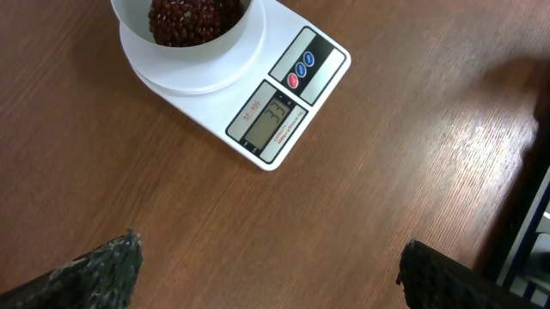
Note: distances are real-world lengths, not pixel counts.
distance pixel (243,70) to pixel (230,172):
103 mm.
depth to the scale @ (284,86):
284 mm.
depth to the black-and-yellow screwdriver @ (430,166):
Not in the image.
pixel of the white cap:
No white cap visible.
